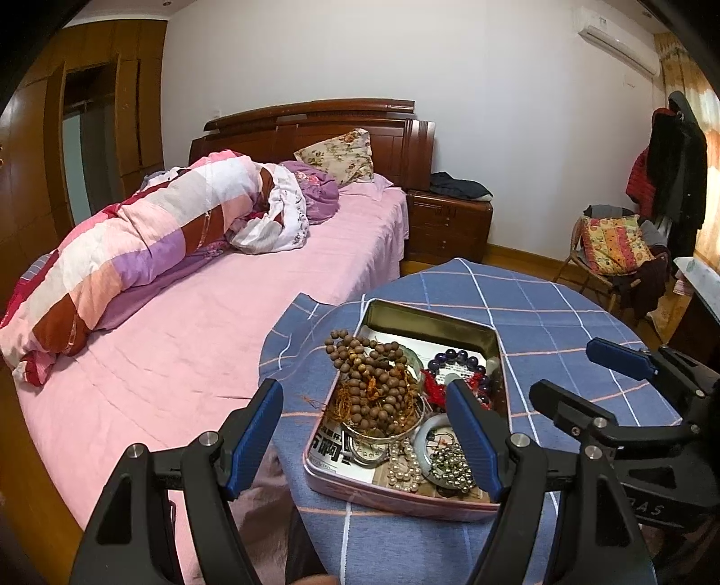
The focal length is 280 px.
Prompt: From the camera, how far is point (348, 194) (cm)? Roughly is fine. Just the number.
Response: 144

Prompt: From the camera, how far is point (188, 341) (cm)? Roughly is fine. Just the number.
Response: 50

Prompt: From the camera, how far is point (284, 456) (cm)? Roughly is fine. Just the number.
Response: 20

